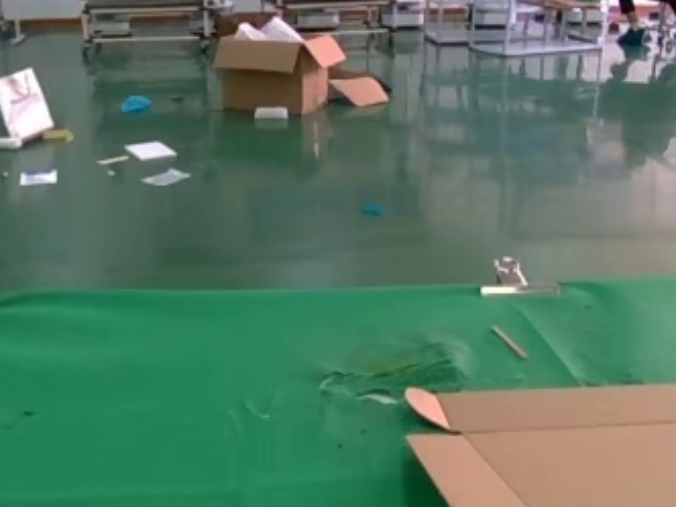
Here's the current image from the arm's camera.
Pixel (434, 253) appears at a camera distance of 8.8 feet.
Pixel (64, 194) has a depth from the camera of 10.2 feet.
The scene depth at pixel (62, 381) is 2.1 feet.
From the look of it, pixel (194, 393) is 2.1 feet from the camera.
From where the picture was taken, pixel (33, 19) is about 19.3 feet away.
The distance between the camera and pixel (554, 155) comes out to 12.1 feet.
